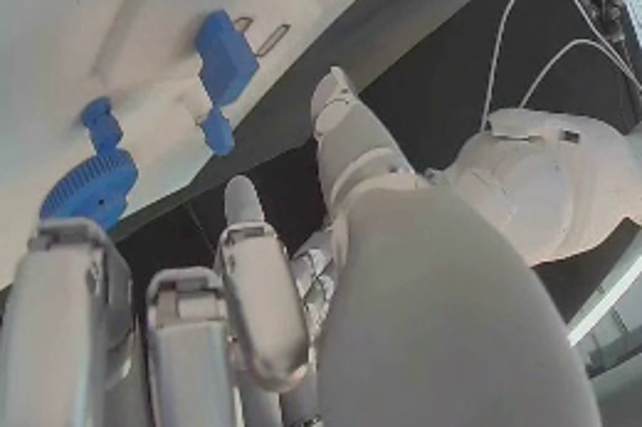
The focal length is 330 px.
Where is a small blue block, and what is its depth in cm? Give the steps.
Location: (228, 62)
Edges: (206, 24), (240, 92)
Size in the image = sqrt((240 - 206)**2 + (92 - 24)**2) = 76 px
Actual size ~ 2.8 cm
Distance = focal length * actual size / size in the image = 330 * 2.8 / 76 = 12.2 cm
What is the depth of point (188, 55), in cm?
12.9
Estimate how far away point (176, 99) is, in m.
0.17
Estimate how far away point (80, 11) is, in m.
0.07
